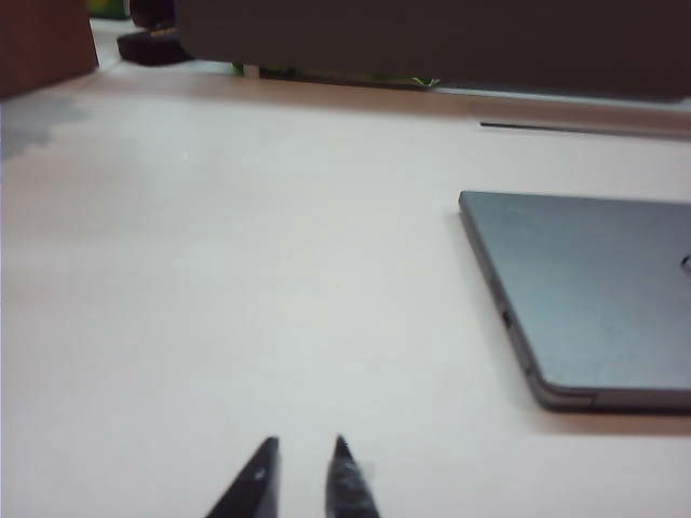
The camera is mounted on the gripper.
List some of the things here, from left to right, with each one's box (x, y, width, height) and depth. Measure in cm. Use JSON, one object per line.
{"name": "brown box", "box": [0, 0, 98, 99], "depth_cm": 61.5}
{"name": "black plastic object", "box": [117, 26, 76, 40], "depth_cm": 75.5}
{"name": "black monitor", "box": [177, 0, 514, 98], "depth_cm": 70.0}
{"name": "gray laptop", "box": [459, 191, 232, 220], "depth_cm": 32.2}

